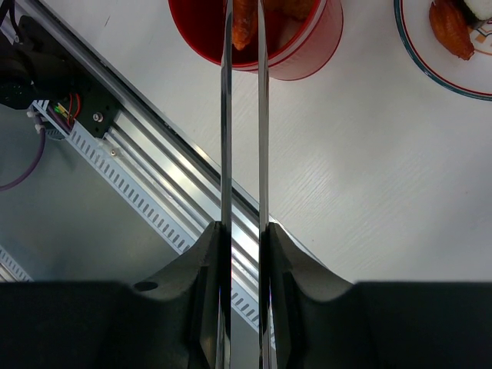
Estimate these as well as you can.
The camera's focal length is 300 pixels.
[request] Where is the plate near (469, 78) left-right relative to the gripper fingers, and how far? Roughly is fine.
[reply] Right 199mm.
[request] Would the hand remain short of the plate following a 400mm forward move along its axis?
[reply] No.
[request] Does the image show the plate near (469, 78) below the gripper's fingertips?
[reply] No.
